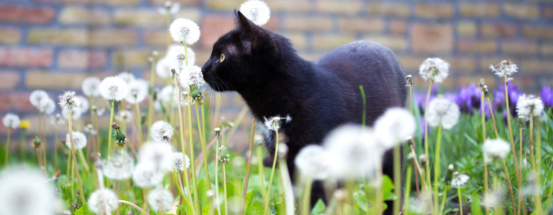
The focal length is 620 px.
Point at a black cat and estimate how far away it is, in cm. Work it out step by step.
Position in the image: (305, 85)
Edges: (207, 62), (403, 105)
Apparent size = √((403 - 207)² + (105 - 62)²) = 201 px
Physical size ≈ 37.8 cm
Distance = focal length × physical size / apparent size = 620 × 37.8 / 201 = 116.6 cm
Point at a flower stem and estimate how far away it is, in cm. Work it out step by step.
Position in the image: (74, 157)
Edges: (69, 107), (83, 204)
Apparent size = √((83 - 69)² + (204 - 107)²) = 98 px
Physical size ≈ 15.3 cm
Distance = focal length × physical size / apparent size = 620 × 15.3 / 98 = 96.8 cm
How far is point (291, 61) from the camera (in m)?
1.17
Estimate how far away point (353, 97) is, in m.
1.18
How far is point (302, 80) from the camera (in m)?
1.16
